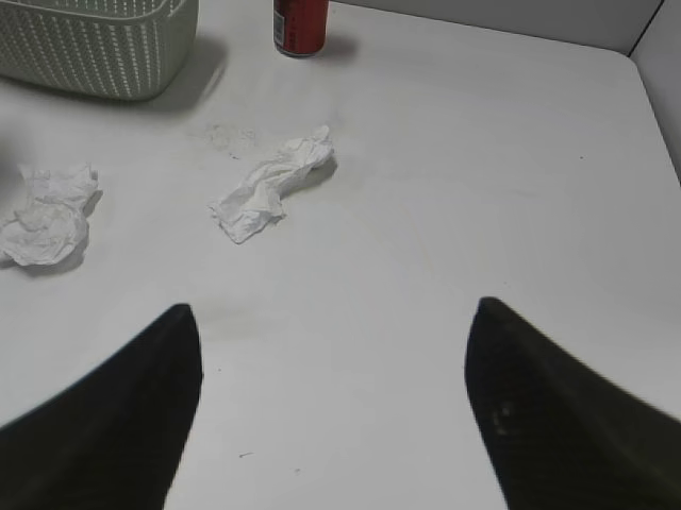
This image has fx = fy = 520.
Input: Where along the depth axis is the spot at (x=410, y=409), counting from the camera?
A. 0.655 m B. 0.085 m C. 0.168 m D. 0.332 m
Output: D
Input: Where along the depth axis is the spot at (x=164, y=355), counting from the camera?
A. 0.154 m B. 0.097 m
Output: B
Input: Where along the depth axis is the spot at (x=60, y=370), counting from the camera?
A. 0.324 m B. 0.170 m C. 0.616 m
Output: A
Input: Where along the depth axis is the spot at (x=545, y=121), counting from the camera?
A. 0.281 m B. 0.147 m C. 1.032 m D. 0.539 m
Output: D
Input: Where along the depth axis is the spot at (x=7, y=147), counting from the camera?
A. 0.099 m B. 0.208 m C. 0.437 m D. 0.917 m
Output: C
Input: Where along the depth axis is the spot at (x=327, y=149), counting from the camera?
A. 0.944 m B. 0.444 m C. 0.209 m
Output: B
